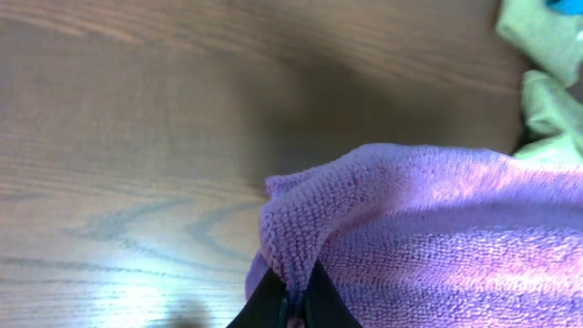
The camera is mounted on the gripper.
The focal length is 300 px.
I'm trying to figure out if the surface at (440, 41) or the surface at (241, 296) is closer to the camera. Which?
surface at (241, 296)
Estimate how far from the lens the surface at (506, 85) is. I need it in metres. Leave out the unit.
0.48
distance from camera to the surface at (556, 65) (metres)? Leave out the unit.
0.48
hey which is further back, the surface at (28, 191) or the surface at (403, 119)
surface at (403, 119)
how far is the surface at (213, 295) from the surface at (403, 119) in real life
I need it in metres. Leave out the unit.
0.34
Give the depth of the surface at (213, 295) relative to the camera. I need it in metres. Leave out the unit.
0.33
